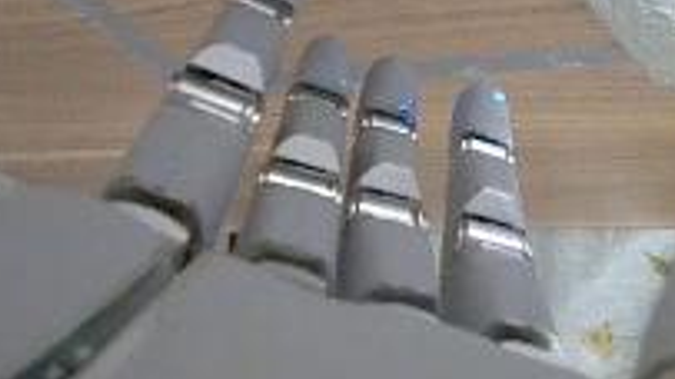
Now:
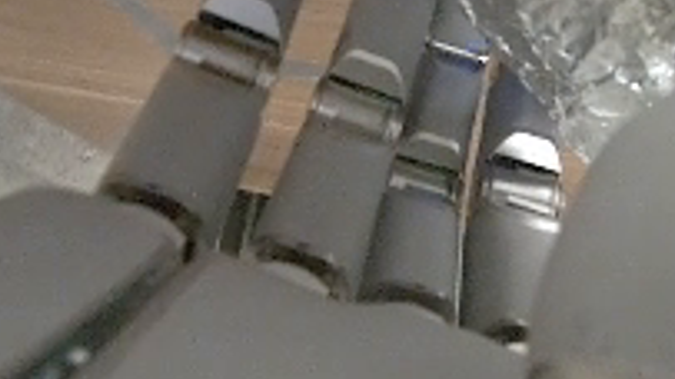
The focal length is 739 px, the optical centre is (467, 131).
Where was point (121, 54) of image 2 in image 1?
[123, 101]
